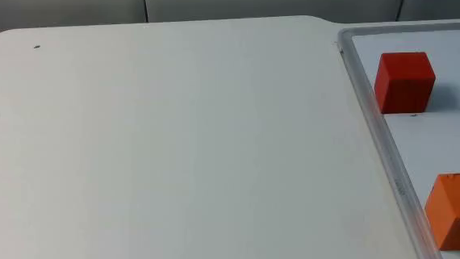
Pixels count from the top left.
the orange cube at pixel (x=445, y=211) camera distance ... 17 inches.
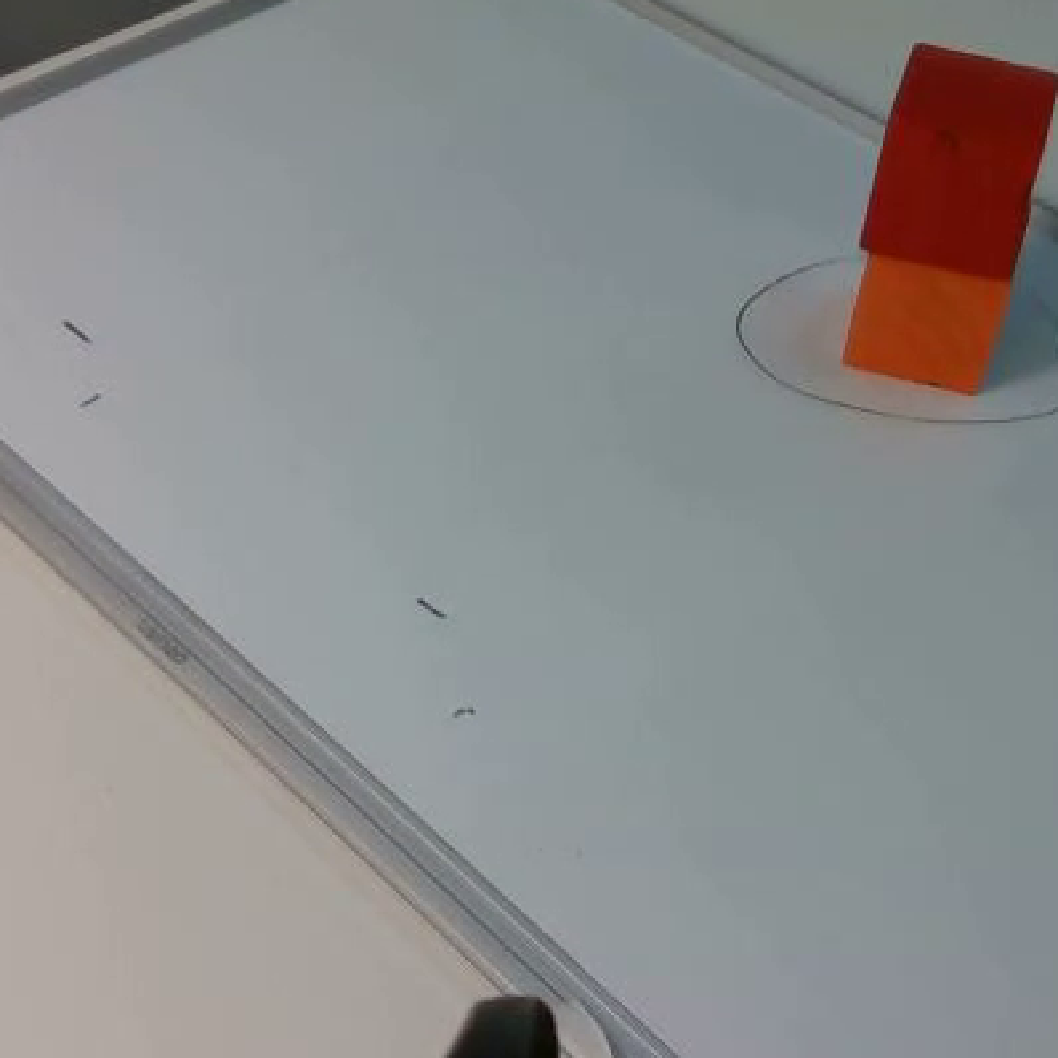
the red cube camera distance ... 20 inches.
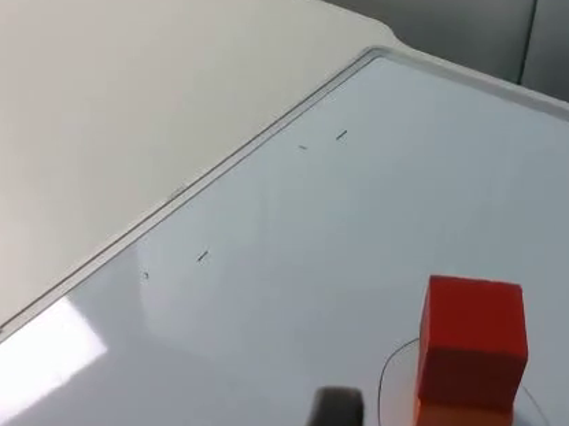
the red cube camera distance ... 17 inches.
